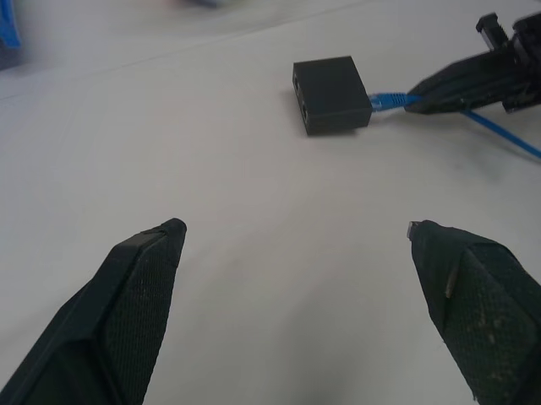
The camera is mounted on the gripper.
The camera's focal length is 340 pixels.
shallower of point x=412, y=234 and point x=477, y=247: Point x=477, y=247
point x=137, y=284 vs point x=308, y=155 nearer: Point x=137, y=284
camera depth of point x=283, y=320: 15.3 cm
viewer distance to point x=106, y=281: 6.5 cm
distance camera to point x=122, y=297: 6.3 cm
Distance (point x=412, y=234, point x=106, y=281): 8.3 cm
